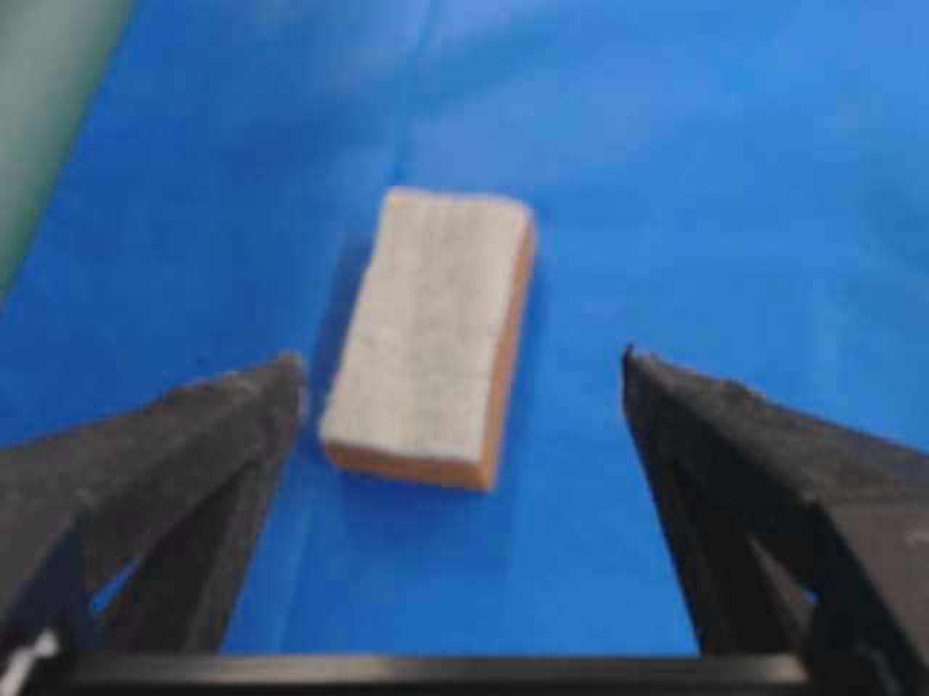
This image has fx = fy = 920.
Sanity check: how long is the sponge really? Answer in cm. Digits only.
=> 10.8
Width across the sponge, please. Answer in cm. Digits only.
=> 6.1
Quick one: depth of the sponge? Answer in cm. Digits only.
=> 31.1
